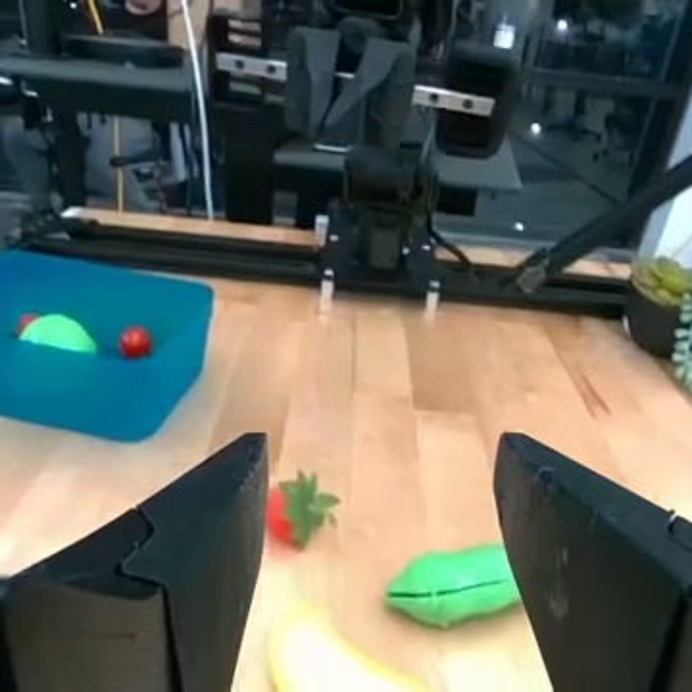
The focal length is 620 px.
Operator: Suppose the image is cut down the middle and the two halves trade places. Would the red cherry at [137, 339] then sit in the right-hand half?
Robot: yes
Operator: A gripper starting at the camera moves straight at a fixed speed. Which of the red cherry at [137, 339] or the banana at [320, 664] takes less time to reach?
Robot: the banana
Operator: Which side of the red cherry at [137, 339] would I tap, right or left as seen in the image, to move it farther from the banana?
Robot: right
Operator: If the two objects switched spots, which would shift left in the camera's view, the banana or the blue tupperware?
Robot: the banana
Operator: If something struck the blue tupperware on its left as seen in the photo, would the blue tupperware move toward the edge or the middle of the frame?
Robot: the middle
